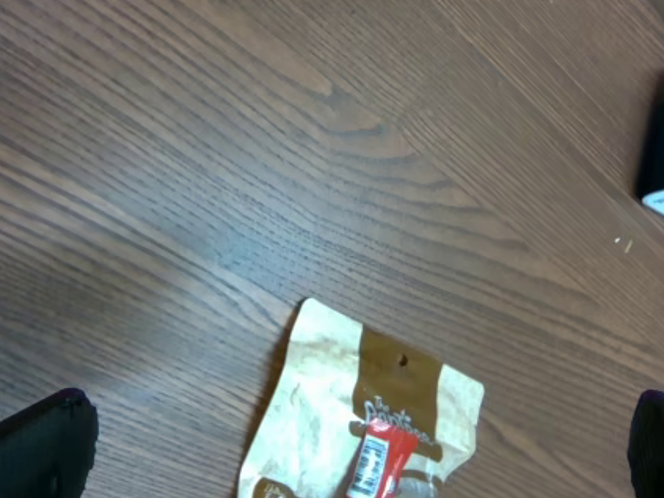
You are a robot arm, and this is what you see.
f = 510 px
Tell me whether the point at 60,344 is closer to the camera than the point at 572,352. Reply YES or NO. YES
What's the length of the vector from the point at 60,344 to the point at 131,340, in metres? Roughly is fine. A string stretched from the point at 60,344 to the point at 131,340 would measure 0.03 m.
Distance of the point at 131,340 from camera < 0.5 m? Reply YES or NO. YES
